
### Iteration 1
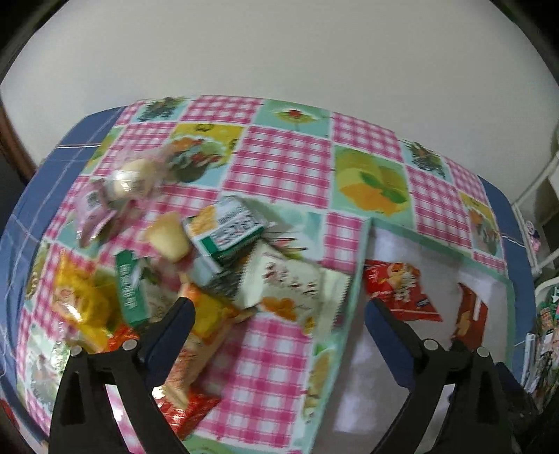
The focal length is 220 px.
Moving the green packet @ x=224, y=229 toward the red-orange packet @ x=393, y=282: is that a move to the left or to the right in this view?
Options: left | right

right

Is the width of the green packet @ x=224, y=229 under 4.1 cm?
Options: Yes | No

No


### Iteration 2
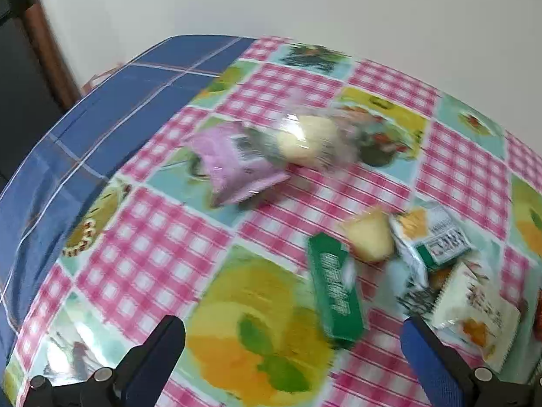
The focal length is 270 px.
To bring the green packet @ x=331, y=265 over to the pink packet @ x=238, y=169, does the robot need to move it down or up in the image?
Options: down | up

up

